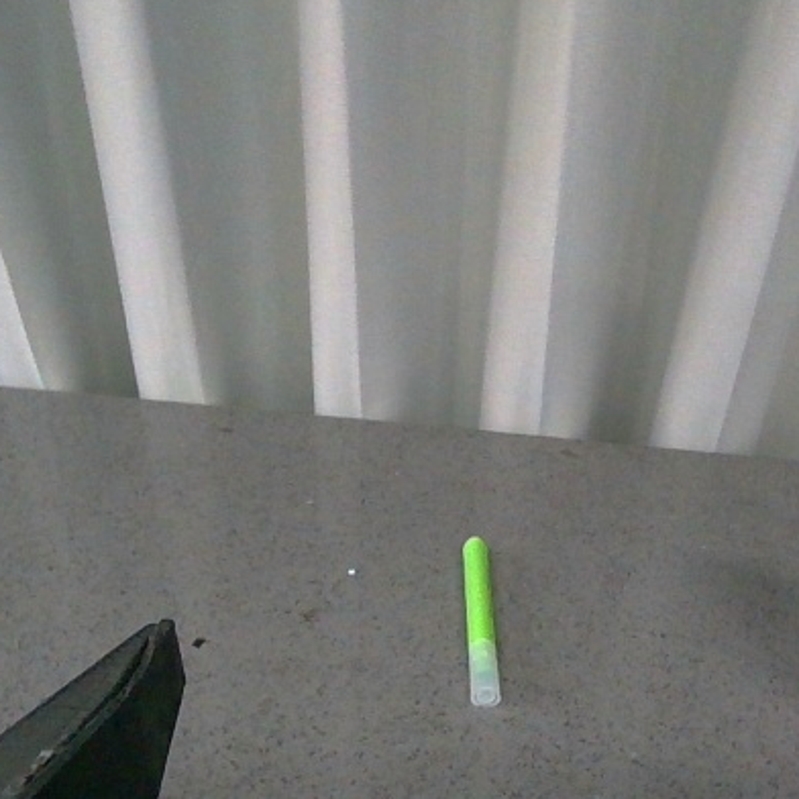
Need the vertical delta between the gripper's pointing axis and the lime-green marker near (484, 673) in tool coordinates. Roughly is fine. down: 24 cm
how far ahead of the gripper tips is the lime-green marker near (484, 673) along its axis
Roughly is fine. about 25 cm
